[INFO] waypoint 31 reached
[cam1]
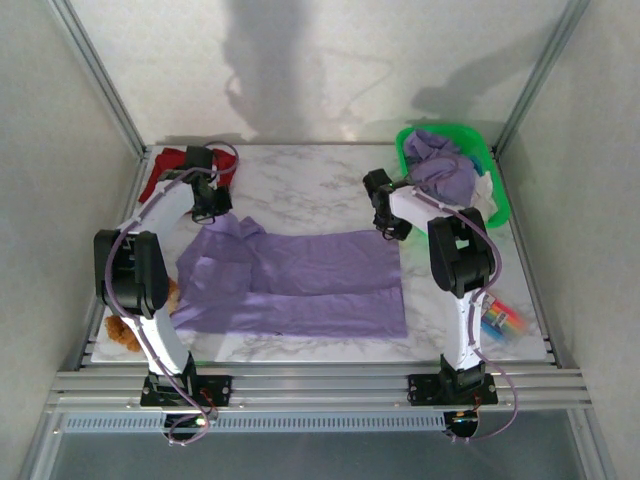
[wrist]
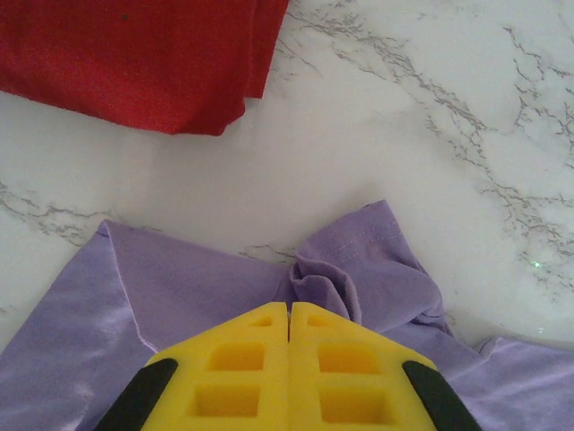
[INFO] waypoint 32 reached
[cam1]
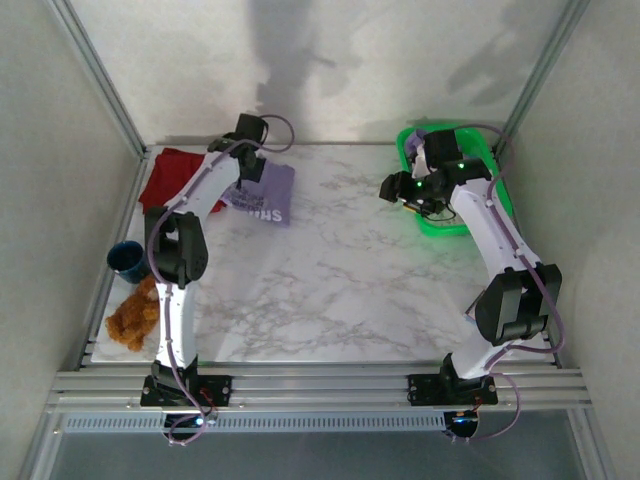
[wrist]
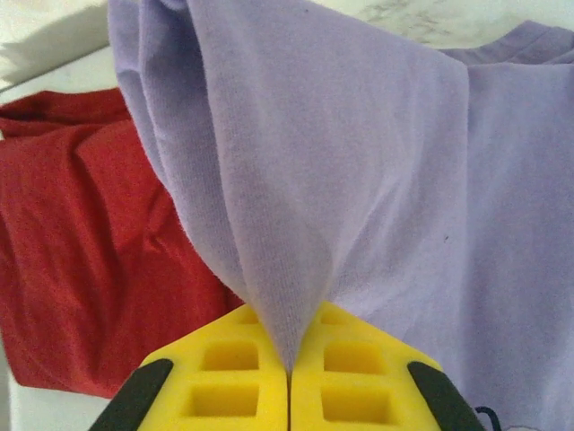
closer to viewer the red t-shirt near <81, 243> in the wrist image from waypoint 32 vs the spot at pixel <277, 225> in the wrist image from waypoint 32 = The spot at pixel <277, 225> in the wrist image from waypoint 32
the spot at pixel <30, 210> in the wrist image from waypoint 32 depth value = 25.9 cm
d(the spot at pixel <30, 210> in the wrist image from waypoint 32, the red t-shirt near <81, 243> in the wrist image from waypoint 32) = 5.3 cm
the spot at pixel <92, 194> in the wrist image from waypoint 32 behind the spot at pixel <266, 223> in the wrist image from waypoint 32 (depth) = 18.4 cm
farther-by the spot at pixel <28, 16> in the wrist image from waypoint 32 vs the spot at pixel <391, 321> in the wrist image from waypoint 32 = 12.8 cm
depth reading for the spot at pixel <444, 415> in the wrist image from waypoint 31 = 5.1 cm
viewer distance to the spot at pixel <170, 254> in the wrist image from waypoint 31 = 17.2 cm
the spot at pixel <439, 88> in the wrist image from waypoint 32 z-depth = 15.3 cm
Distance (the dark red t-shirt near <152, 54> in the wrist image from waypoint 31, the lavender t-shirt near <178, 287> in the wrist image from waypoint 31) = 10.5 cm
